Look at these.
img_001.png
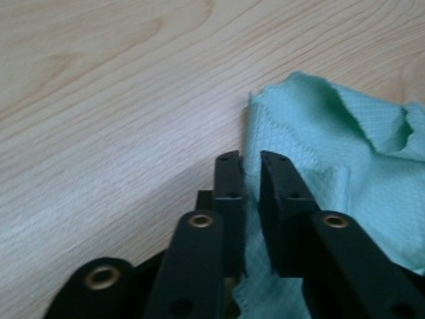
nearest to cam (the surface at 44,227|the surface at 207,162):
The surface at 44,227.
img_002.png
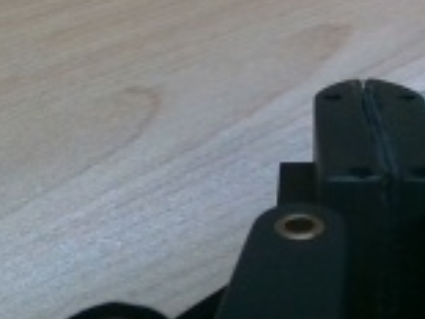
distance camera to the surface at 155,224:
13.1 centimeters.
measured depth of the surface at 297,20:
15.1 centimeters.
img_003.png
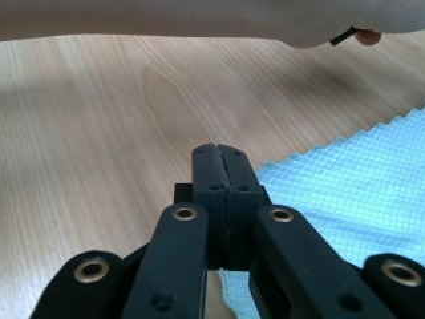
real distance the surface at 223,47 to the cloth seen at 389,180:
14.2 centimeters.
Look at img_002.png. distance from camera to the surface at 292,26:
15.0 centimeters.
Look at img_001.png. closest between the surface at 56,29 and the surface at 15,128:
The surface at 15,128.
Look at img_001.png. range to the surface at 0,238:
9.6 centimeters.
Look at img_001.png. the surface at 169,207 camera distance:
11.0 centimeters.
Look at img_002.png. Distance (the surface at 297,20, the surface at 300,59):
1.2 centimeters.
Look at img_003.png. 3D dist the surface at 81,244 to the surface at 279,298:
9.2 centimeters.
